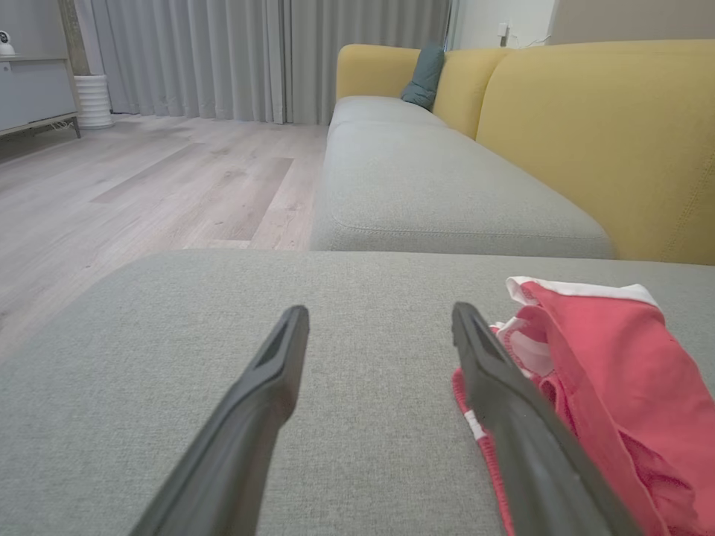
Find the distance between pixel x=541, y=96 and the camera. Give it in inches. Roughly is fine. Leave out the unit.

40

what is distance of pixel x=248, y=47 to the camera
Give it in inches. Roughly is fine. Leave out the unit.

128

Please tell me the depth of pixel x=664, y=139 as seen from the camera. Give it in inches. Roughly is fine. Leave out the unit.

23

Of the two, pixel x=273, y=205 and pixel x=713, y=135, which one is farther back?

pixel x=273, y=205

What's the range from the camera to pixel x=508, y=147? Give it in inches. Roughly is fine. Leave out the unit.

48

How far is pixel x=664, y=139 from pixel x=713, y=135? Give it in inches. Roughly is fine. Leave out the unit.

3

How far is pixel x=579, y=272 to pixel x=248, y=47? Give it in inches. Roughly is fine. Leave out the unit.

143

